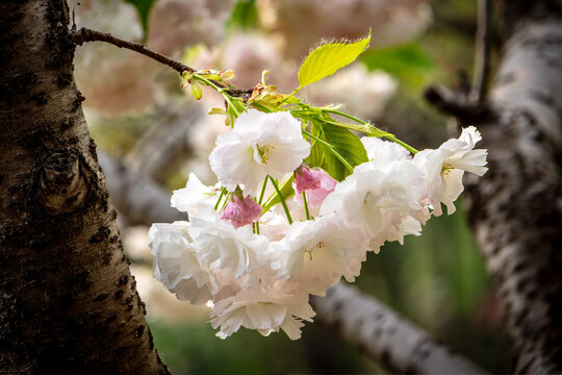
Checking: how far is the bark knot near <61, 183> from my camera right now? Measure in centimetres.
The camera is 37.5 cm from the bark knot near <61, 183>.

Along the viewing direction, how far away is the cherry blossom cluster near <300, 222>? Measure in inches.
About 14.3 in from the camera.

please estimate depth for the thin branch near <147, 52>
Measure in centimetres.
I'd say 39.1 cm.

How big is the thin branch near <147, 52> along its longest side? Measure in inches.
3.8 in or so.

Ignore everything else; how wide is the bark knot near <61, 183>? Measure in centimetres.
It measures about 2.3 cm.

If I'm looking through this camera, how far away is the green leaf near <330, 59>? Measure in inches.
The green leaf near <330, 59> sits about 15.5 in away.

